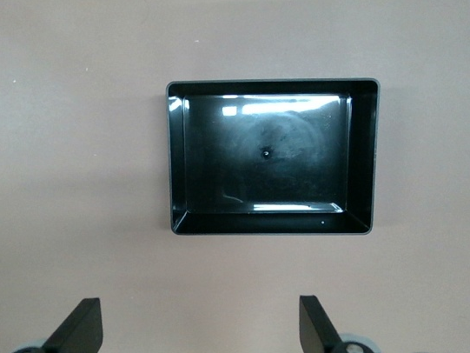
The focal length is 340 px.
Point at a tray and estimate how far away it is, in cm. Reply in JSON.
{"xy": [178, 163], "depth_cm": 60.5}
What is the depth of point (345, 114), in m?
0.600
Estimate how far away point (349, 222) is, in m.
0.582
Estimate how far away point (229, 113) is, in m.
0.609
